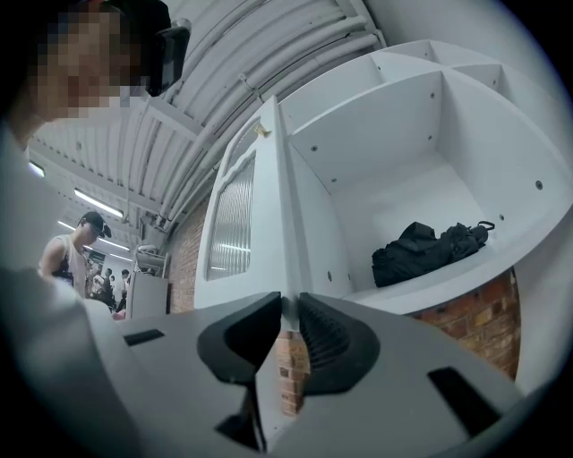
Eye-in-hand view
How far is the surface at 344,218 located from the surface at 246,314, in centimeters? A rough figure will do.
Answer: About 37cm apart.
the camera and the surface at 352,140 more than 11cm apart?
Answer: Yes
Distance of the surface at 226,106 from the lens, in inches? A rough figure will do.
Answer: Maybe 31in.
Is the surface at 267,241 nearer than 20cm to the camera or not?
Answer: Yes
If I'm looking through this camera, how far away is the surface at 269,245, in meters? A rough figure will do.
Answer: Looks like 0.14m.
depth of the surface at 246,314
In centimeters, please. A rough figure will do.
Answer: 7cm, roughly.
